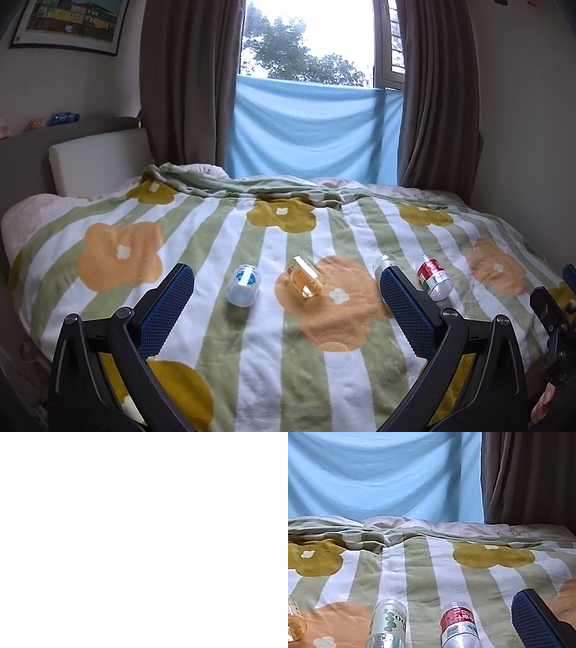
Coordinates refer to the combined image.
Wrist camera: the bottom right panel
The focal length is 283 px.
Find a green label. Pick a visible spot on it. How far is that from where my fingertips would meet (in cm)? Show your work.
Where the fingertips would meet: at (394, 589), depth ~ 12.9 cm
Green label: at (390, 620), depth ~ 43.6 cm
Forward = object depth - fingertip depth = 43.6 - 12.9 = 30.7 cm
Right of the fingertips ~ -0.4 cm
Down from the fingertips ~ 14.0 cm
Distance = sqrt(forward**2 + right**2 + down**2) = sqrt(30.7**2 + (-0.4)**2 + 14.0**2) = 33.7 cm
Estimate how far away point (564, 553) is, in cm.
70.7
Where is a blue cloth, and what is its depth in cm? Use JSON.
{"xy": [378, 461], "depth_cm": 137.3}
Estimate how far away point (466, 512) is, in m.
1.421
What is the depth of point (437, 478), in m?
1.391
